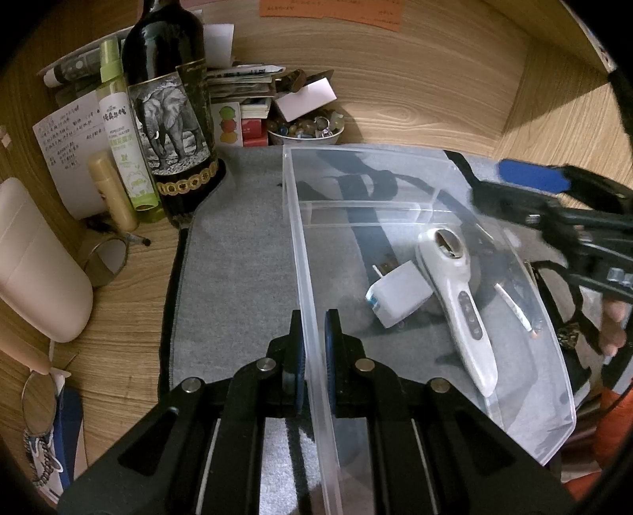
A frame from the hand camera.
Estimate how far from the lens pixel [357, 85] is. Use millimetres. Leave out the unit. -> 309
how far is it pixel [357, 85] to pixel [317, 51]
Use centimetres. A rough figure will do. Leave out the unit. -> 9
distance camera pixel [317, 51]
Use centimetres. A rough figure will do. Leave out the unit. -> 26
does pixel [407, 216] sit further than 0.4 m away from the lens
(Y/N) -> N
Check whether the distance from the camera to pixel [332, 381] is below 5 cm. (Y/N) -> N
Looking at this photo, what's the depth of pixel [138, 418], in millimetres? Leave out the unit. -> 114
